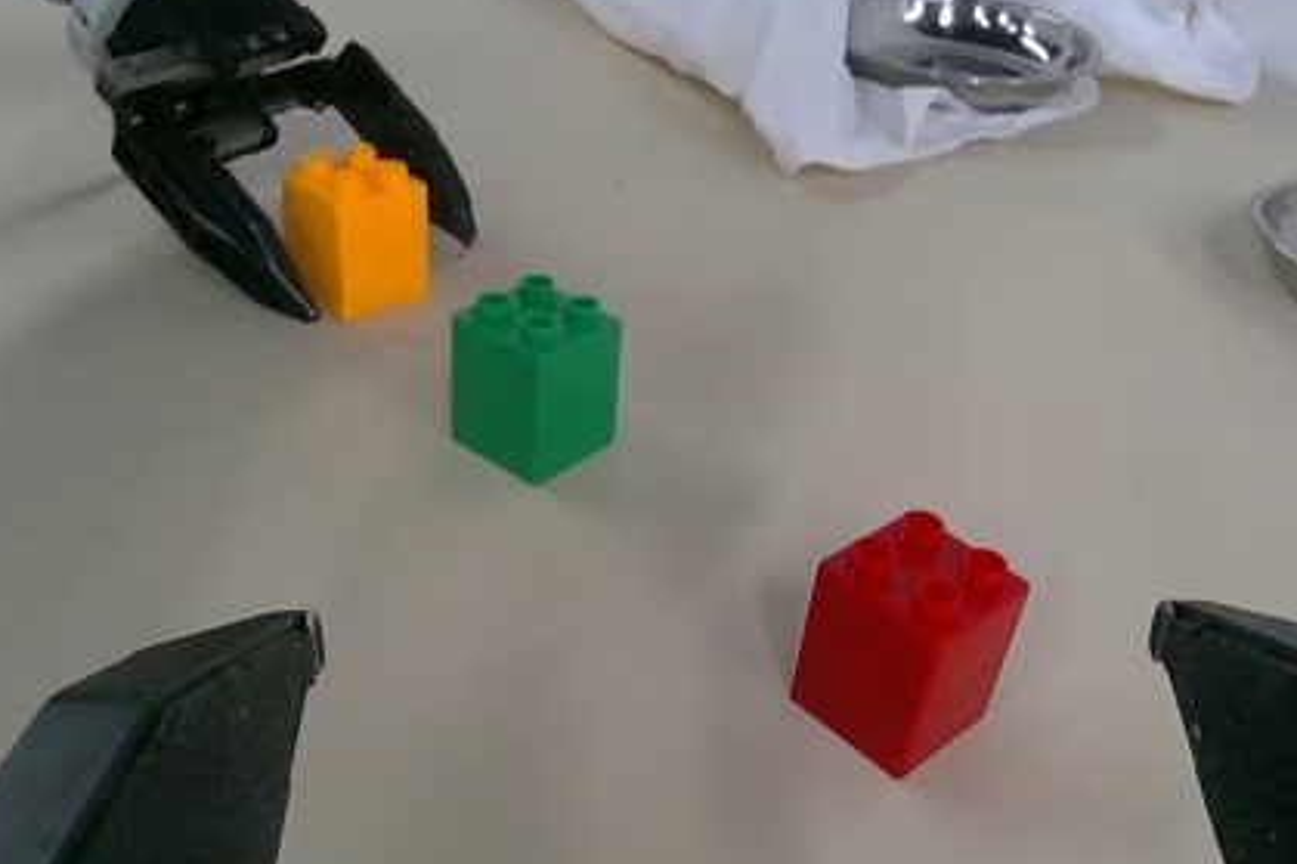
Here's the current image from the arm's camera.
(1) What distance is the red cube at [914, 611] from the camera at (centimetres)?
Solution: Approximately 23 centimetres
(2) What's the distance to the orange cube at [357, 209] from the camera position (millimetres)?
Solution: Approximately 353 millimetres
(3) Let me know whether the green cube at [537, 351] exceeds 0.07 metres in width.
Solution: No
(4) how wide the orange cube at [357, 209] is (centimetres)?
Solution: Approximately 4 centimetres
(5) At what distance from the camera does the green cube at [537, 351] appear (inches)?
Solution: Approximately 12 inches
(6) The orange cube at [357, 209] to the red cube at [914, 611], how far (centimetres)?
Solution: Approximately 21 centimetres
